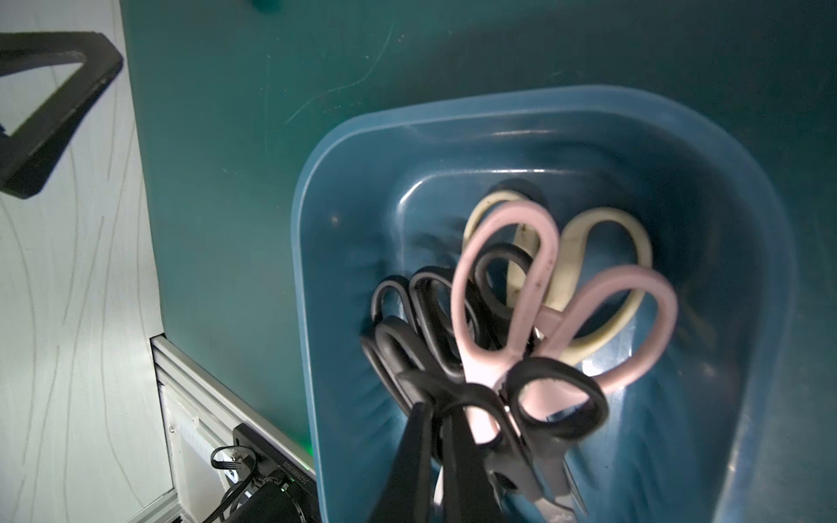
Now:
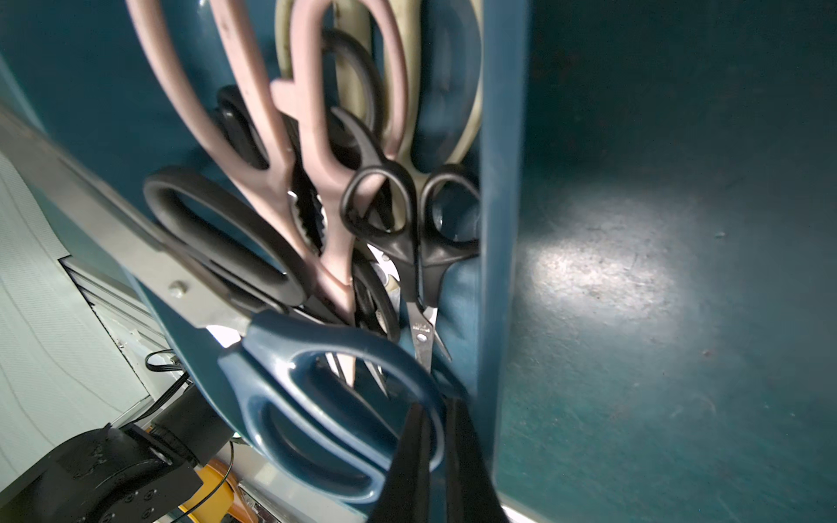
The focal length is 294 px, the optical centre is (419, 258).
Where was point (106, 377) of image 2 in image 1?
[144, 463]
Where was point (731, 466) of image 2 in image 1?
out of view
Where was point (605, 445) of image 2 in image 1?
out of view
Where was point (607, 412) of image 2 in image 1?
out of view
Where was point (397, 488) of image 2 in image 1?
on the gripper
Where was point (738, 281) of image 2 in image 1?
out of view
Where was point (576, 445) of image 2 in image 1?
out of view
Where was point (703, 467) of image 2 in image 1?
out of view
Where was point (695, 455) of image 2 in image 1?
out of view
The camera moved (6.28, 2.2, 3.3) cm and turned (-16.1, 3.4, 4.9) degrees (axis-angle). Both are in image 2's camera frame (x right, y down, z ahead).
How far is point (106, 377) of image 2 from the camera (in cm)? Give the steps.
In image 1: (144, 463)
Lens distortion: small, but non-square pixels can throw off triangulation
Depth by eye: about 45.7 cm
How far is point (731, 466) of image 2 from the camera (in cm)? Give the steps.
In image 1: out of view, so can't triangulate
Depth by eye: about 12.9 cm
